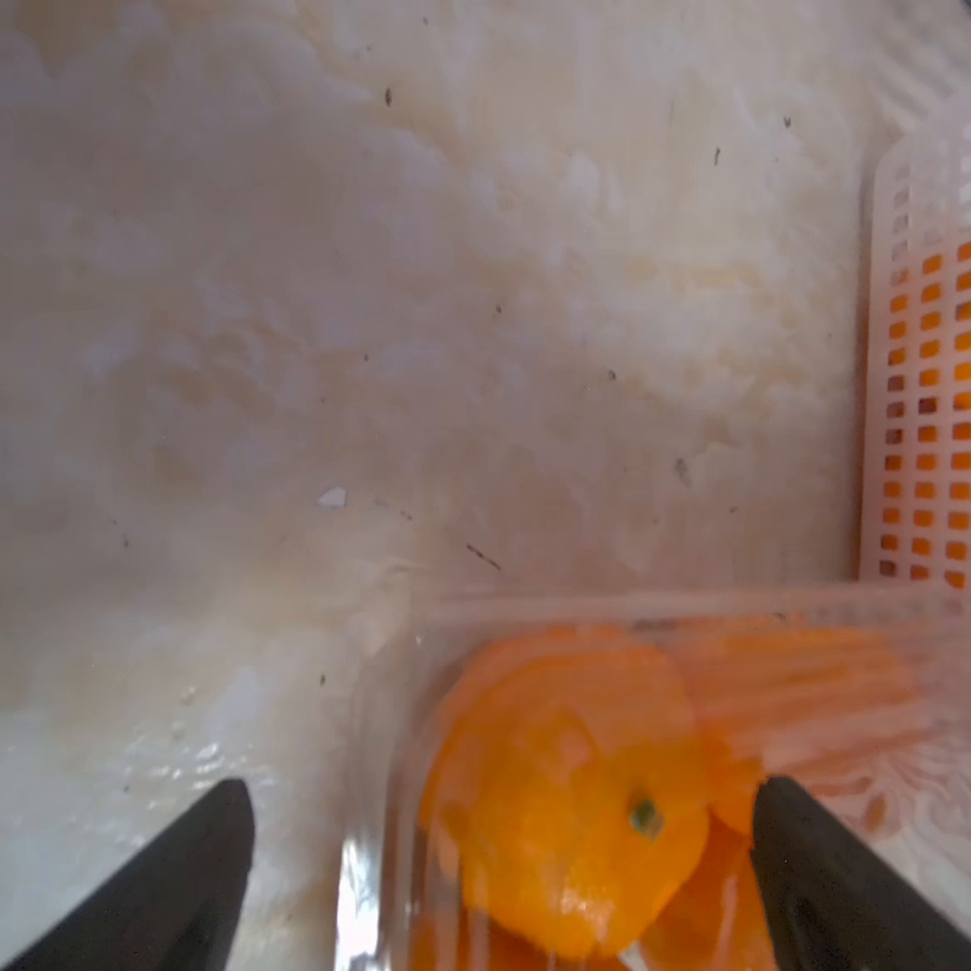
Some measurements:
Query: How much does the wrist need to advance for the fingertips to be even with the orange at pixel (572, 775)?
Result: 0.019 meters
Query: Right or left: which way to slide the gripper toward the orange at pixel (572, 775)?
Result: right
